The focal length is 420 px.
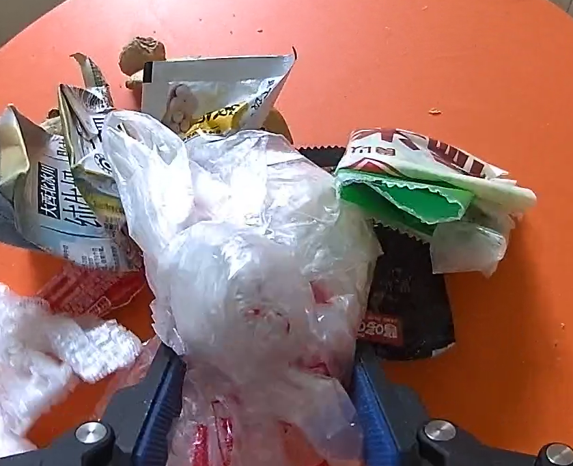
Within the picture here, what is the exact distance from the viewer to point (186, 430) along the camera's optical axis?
94 millimetres

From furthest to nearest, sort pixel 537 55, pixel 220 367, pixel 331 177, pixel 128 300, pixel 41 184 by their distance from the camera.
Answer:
pixel 537 55, pixel 128 300, pixel 41 184, pixel 331 177, pixel 220 367

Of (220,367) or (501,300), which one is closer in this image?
(220,367)

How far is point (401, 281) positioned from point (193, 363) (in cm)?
7.1

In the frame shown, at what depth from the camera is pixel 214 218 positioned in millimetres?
104

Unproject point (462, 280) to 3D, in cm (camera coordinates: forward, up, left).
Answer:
(14.7, -1.7, -6.5)

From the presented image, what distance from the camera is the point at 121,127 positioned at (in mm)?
123

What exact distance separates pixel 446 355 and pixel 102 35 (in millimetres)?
269

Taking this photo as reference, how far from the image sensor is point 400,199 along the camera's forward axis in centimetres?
11.0

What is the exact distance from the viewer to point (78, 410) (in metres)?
0.141

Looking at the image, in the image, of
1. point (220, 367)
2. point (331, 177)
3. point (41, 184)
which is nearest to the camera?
point (220, 367)

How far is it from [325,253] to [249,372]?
0.114ft

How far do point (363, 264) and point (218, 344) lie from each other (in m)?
0.044

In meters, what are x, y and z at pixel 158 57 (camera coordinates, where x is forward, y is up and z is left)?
(0.195, 0.090, 0.064)

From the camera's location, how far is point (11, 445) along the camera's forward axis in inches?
4.32

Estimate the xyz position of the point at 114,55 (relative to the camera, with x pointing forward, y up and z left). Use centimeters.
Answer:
(22.5, 10.9, 10.3)

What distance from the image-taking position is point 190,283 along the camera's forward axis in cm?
9.4

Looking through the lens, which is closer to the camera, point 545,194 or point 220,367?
point 220,367

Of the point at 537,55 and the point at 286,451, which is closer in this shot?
the point at 286,451

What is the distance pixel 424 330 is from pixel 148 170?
0.321 ft

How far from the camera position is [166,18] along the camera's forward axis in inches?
9.18

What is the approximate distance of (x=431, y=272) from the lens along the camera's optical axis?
0.441ft

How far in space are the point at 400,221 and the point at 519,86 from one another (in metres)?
0.128
